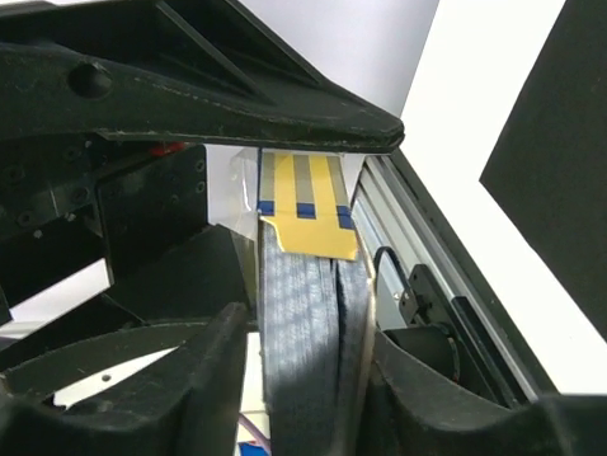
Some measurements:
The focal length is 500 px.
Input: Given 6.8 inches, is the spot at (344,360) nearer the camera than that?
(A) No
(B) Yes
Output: B
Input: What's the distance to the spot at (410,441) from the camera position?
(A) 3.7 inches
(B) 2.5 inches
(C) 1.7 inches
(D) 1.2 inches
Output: B
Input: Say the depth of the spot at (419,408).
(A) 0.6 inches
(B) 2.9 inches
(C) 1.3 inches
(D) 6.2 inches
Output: B
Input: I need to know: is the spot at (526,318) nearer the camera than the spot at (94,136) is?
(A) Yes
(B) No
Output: B
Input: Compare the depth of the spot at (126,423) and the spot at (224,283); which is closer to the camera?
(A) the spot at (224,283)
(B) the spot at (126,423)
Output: B
